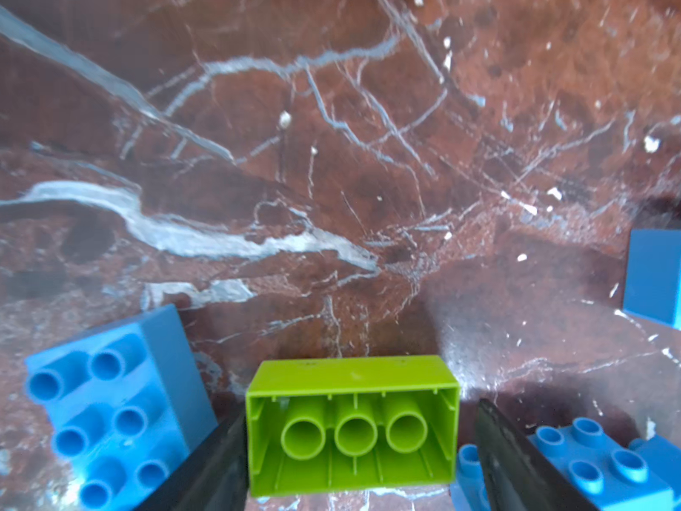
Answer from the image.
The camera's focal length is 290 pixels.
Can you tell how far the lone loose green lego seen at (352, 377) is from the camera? 0.090 metres.
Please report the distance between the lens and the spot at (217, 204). 0.101 metres.
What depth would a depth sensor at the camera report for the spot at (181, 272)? 0.104 metres.
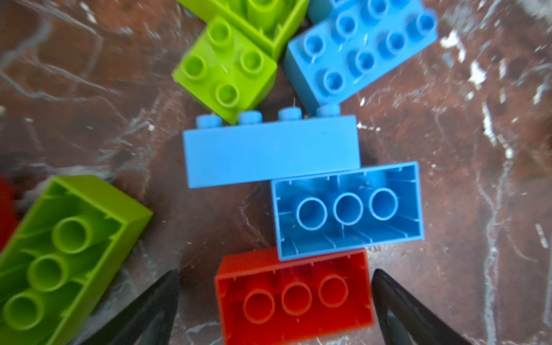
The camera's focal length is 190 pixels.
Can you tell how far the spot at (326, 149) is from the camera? 0.072 metres.
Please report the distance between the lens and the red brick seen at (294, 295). 0.087 metres.
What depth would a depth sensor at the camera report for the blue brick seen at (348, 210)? 0.087 metres.
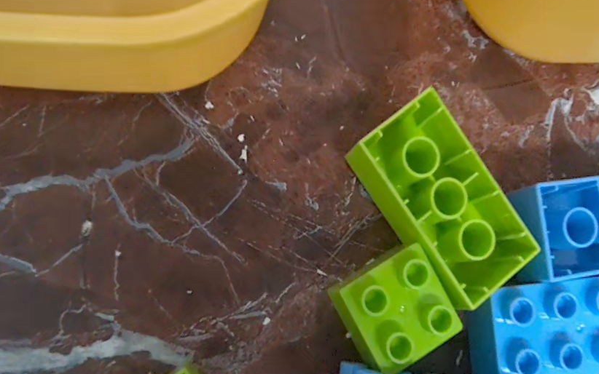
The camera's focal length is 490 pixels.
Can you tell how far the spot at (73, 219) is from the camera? 0.165 metres.
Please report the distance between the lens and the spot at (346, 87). 0.190 metres.
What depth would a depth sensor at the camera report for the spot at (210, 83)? 0.181 metres.
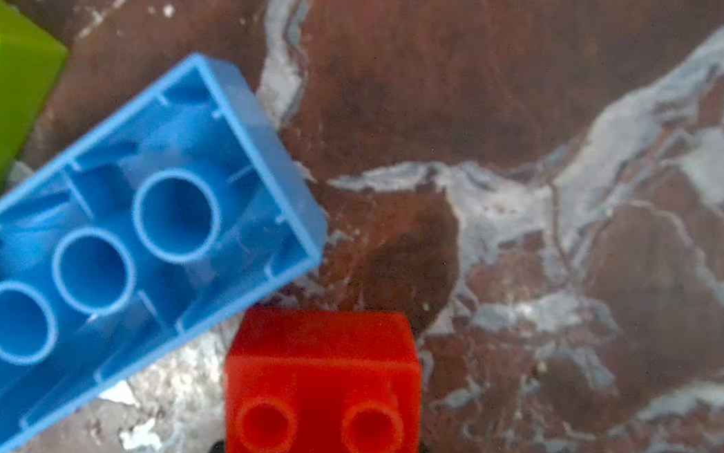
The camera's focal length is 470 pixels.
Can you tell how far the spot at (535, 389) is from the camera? 0.098 metres.
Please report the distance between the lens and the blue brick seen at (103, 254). 0.073 metres.
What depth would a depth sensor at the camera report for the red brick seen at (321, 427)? 0.076 metres.
